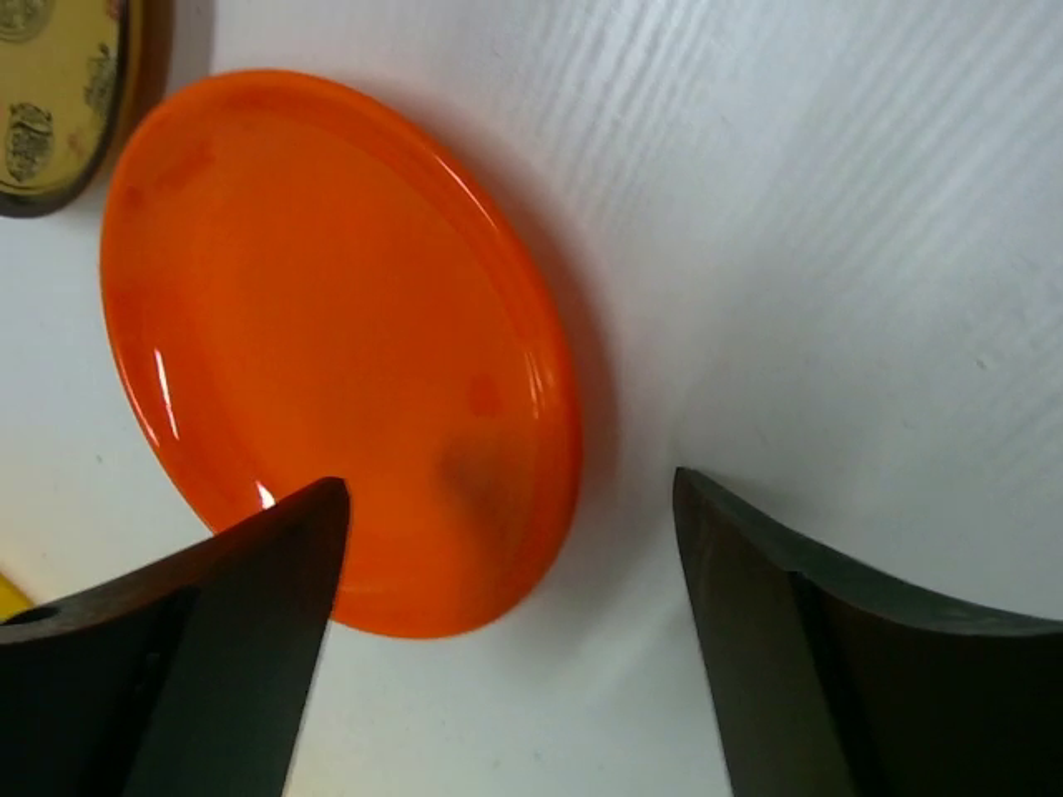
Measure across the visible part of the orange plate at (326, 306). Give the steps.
Actual span: about 14.5 cm
Opposite edges: (163, 104), (517, 600)
Span in the image = sqrt((517 - 163)^2 + (600 - 104)^2) = 609 px
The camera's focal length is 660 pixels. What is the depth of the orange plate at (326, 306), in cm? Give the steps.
Distance from the camera = focal length * actual span / span in the image = 660 * 14.5 / 609 = 15.7 cm
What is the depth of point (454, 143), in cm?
14.2
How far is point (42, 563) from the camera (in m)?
0.317
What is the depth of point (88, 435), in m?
0.253
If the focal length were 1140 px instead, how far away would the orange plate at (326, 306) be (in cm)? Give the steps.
Distance from the camera = focal length * actual span / span in the image = 1140 * 14.5 / 609 = 27.1 cm
